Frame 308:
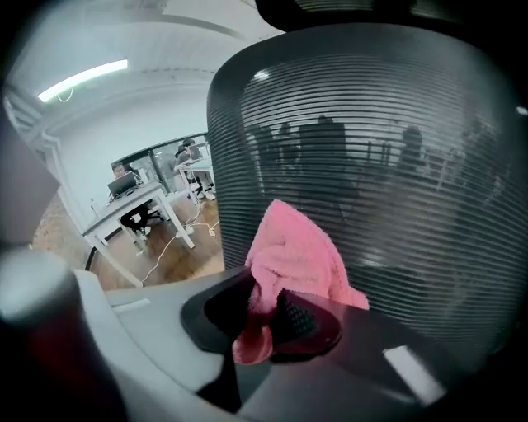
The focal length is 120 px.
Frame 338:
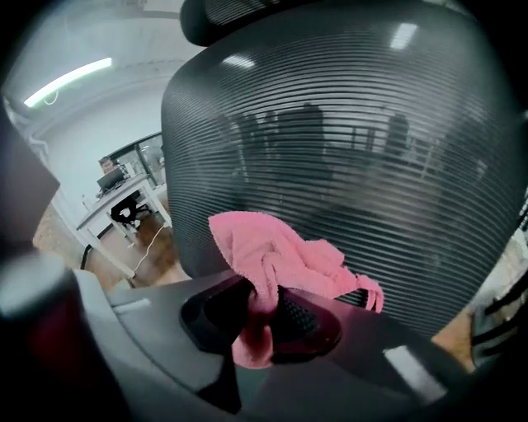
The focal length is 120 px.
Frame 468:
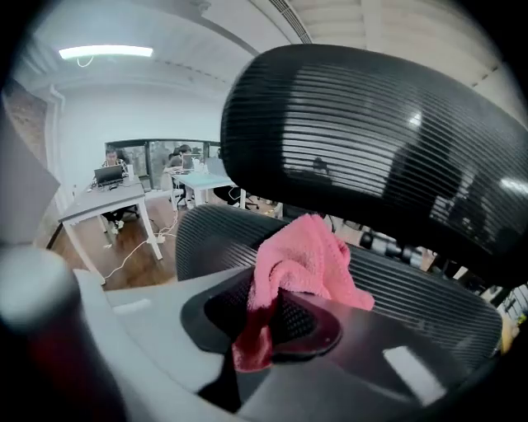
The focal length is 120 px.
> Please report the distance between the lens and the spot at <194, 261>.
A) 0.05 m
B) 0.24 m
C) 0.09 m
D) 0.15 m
D)
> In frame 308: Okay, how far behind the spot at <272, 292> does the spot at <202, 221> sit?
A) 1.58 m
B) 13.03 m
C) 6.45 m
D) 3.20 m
A)
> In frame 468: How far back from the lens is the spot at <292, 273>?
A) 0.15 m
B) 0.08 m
B)
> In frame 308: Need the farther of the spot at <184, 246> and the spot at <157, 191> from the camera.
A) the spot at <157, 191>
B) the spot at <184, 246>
B)
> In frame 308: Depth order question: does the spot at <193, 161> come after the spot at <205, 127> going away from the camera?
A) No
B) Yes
A)
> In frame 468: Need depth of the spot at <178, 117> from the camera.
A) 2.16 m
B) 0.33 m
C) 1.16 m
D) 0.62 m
A)
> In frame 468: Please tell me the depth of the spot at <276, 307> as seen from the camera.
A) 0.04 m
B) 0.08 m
B)
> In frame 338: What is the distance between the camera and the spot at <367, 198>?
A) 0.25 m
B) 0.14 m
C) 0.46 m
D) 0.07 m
D)
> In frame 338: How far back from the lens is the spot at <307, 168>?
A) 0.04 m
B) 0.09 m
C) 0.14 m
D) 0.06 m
B)
